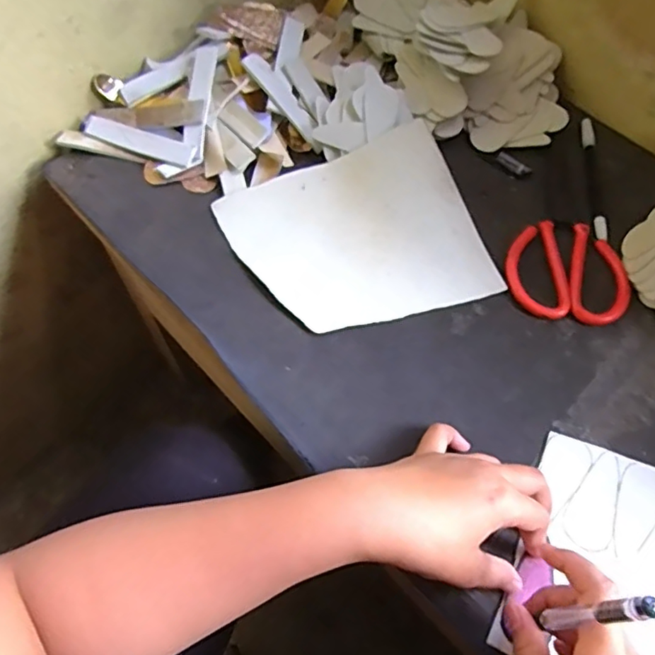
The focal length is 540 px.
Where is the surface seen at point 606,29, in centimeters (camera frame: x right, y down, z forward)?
(25.0, -26.8, 48.7)

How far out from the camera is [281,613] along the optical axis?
2.477ft

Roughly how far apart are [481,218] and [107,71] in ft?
1.172

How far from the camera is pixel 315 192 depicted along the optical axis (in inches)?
18.60

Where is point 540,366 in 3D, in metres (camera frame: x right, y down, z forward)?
(0.164, 0.030, 0.419)

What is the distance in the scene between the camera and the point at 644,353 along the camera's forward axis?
425 mm

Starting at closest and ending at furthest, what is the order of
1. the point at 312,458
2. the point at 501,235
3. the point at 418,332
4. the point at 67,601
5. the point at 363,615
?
the point at 67,601 < the point at 312,458 < the point at 418,332 < the point at 501,235 < the point at 363,615

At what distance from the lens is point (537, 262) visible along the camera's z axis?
0.458m

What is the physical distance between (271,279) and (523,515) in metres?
0.240

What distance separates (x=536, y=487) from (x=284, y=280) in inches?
9.04

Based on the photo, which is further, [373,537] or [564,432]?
[564,432]

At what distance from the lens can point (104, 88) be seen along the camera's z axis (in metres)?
0.482

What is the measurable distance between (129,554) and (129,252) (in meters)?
0.229

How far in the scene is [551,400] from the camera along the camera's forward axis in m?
0.405

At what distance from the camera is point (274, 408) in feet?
1.219

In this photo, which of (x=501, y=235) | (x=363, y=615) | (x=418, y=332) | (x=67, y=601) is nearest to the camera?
(x=67, y=601)

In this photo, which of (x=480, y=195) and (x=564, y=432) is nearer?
(x=564, y=432)

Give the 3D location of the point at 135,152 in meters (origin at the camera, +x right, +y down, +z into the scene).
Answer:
(-0.175, -0.160, 0.495)

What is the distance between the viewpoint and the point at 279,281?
0.423 m

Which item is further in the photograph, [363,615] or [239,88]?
[363,615]

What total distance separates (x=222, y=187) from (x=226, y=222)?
4.1cm

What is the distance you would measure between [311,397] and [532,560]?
0.587 feet

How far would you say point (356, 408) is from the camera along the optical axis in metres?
0.384
